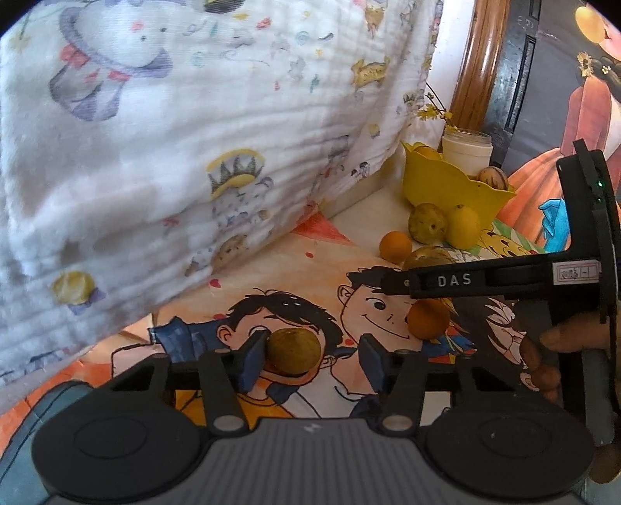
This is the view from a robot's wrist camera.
farther target (the spot at pixel (x=427, y=214), the spot at pixel (x=120, y=258)): the spot at pixel (x=427, y=214)
distance camera to the spot at pixel (x=141, y=369): 78 mm
farther target (the spot at pixel (x=127, y=381), the spot at pixel (x=379, y=121)): the spot at pixel (x=379, y=121)
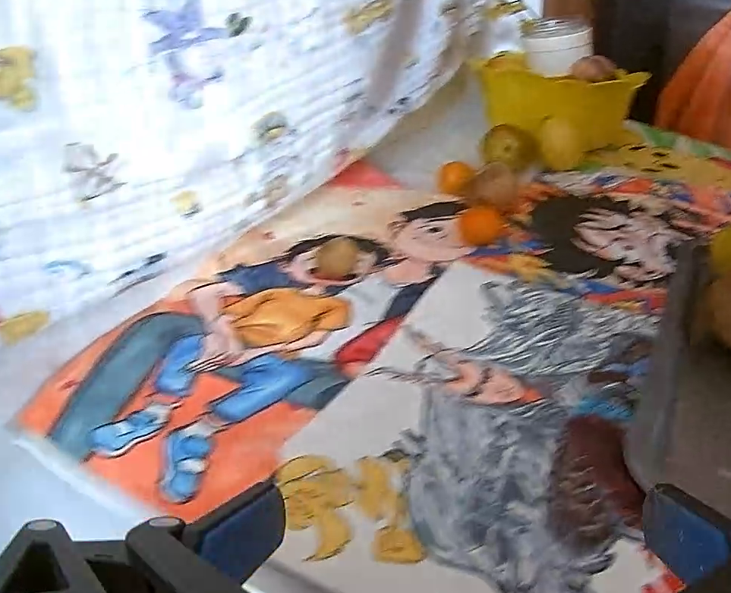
farther target (the spot at pixel (x=564, y=386), the spot at pixel (x=530, y=98)): the spot at pixel (x=530, y=98)
distance camera to the spot at pixel (x=661, y=277): 362 mm
farther target (the spot at pixel (x=473, y=121), the spot at pixel (x=551, y=168)): the spot at pixel (x=473, y=121)
